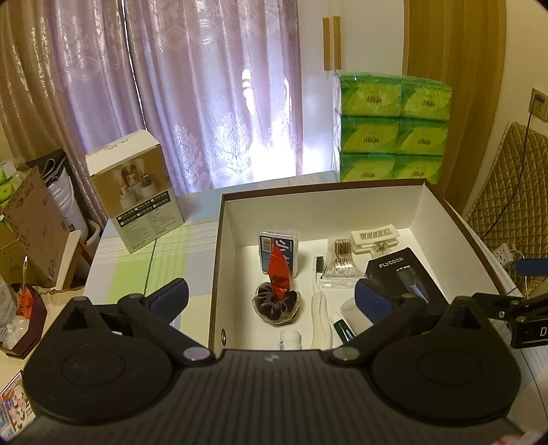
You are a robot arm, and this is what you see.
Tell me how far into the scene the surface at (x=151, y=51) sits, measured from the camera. 94.5 centimetres
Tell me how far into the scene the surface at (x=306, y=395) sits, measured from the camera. 4.6 centimetres
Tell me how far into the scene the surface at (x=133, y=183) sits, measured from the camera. 38.8 centimetres
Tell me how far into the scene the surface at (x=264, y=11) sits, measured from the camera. 92.7 centimetres
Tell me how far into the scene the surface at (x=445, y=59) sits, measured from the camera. 45.4 centimetres
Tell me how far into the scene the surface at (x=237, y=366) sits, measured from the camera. 5.5 centimetres
